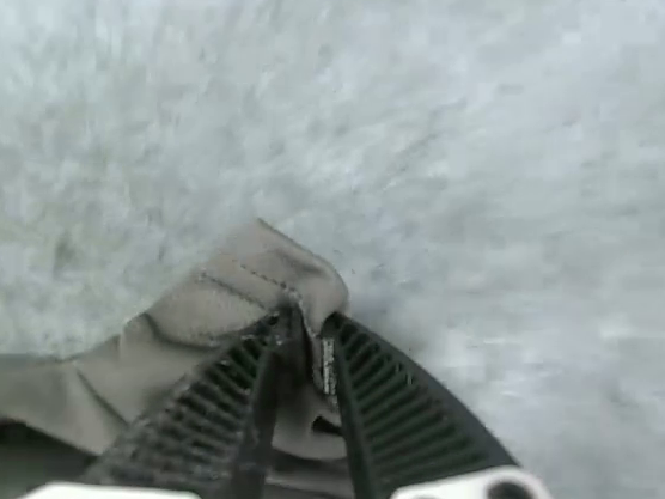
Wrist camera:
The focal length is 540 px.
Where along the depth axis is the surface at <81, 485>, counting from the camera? 0.08 m.
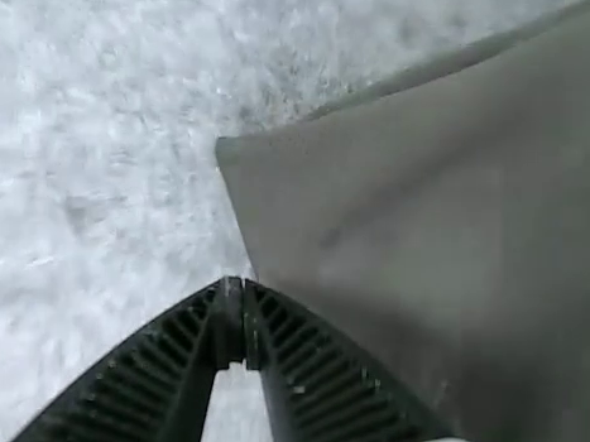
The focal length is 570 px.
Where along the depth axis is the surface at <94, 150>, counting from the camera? 0.14 m.
